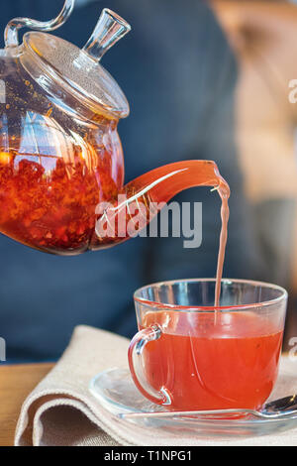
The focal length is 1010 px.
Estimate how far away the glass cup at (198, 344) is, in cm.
61.7
